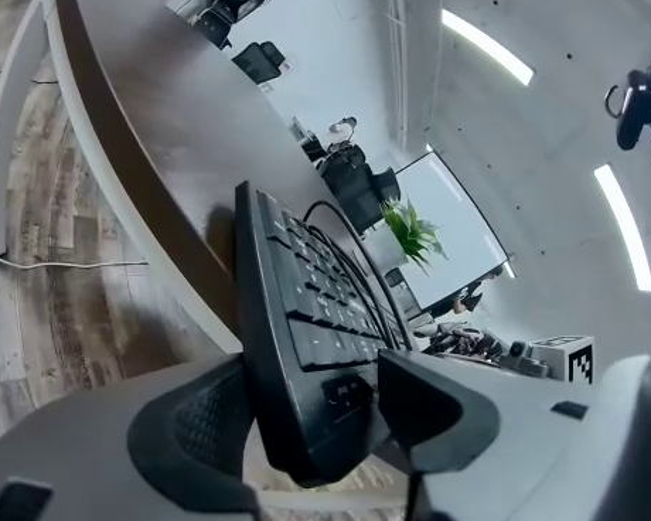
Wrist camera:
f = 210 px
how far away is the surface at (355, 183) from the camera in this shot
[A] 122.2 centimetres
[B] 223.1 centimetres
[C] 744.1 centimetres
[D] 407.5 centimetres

A

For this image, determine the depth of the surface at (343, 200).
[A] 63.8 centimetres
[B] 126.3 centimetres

B

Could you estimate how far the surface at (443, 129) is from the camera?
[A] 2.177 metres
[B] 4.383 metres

B

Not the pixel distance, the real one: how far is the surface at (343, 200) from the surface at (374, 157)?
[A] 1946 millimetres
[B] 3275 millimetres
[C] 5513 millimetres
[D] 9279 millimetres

C

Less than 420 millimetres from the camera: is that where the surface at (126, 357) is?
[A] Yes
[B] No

B

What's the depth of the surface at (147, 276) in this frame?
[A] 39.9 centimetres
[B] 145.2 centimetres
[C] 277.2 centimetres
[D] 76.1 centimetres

D

